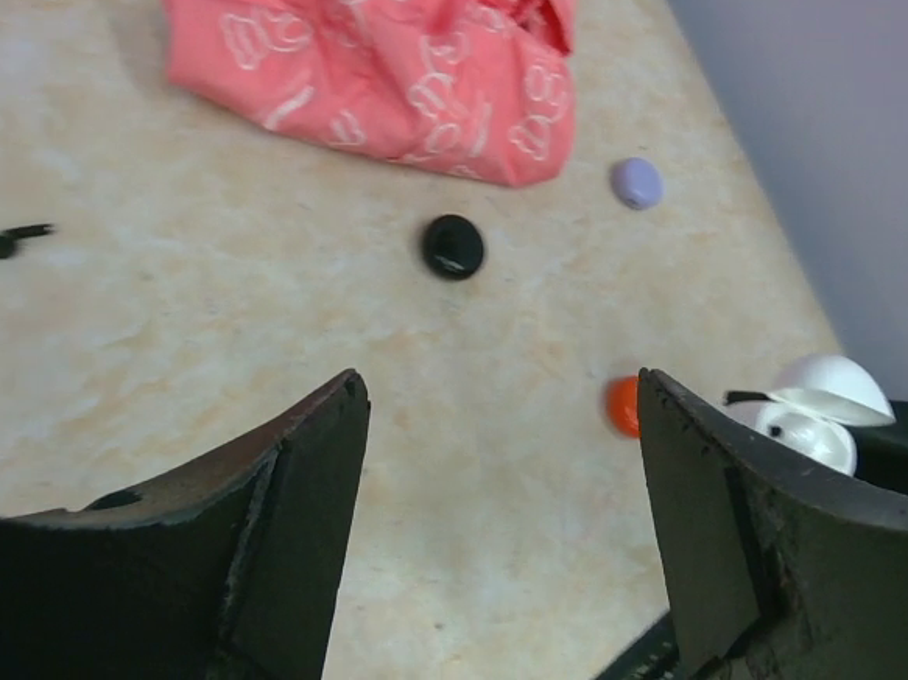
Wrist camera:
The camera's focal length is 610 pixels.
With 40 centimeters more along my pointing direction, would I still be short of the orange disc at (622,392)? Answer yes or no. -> no
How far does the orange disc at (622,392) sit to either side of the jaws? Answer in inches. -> right: 3.6 inches
